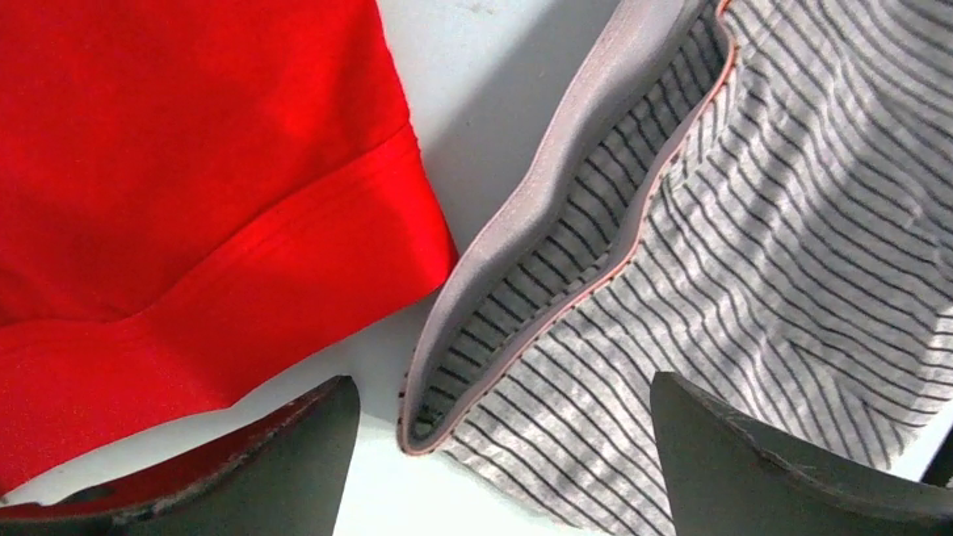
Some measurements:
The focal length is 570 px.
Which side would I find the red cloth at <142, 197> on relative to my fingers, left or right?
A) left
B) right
A

